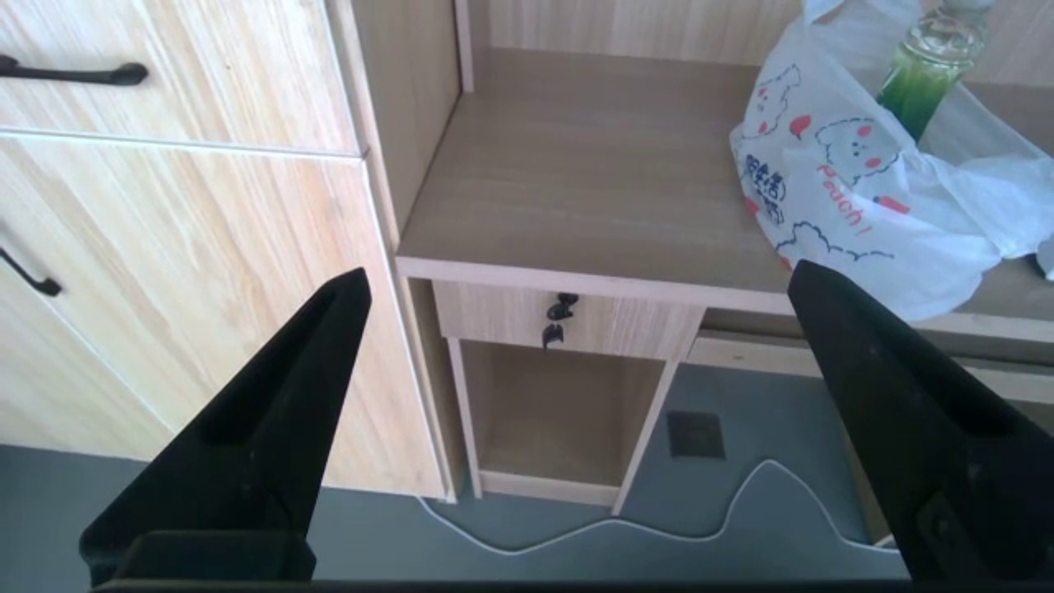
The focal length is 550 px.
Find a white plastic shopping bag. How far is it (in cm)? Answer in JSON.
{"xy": [901, 213], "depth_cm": 43.5}
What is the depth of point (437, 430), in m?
0.864
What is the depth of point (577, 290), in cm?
54.1
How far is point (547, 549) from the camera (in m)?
1.036
